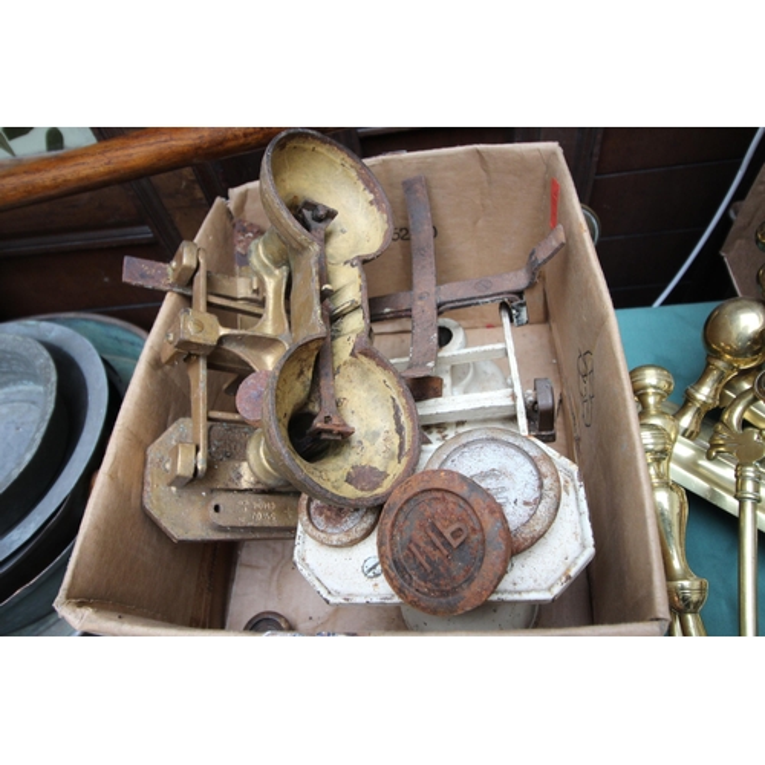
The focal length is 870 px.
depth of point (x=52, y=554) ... 27.5 inches.
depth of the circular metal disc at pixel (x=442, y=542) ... 21.1 inches.
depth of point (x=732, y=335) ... 27.3 inches.
